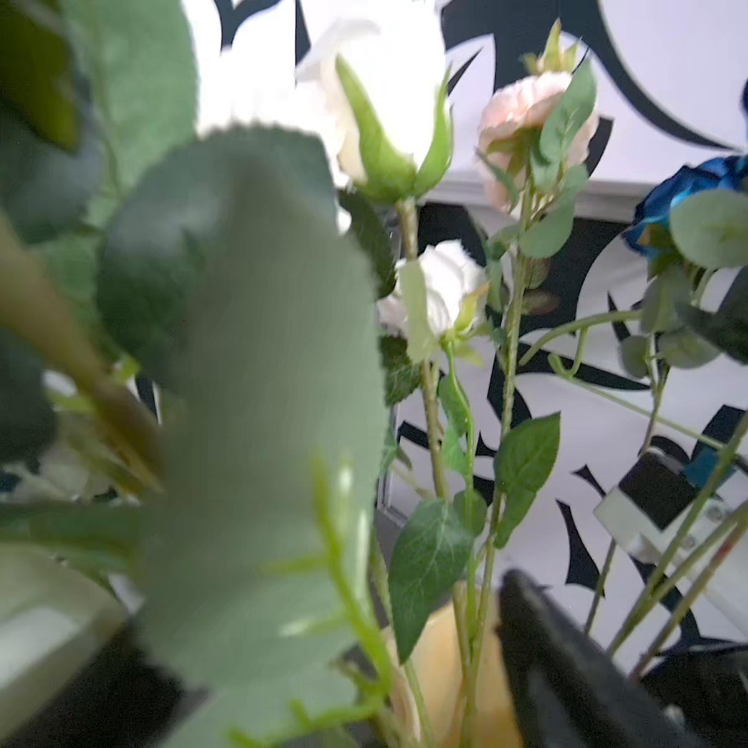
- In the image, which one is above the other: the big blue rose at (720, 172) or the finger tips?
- the big blue rose at (720, 172)
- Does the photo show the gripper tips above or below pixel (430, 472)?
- below
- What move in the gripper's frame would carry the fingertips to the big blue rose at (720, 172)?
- 6.6 in to the right; 2.9 in up; 5.4 in forward
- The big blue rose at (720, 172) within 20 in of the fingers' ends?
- yes
